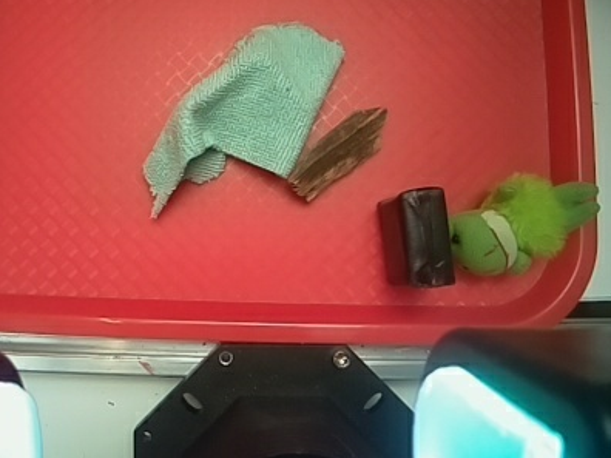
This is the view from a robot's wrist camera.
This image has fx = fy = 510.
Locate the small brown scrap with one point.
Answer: 341,150
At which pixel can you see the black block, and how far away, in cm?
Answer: 418,235, 27.0 centimetres
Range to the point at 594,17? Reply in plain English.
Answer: Its depth is about 33.6 centimetres.
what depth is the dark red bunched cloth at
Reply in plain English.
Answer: I can't find the dark red bunched cloth in this picture.
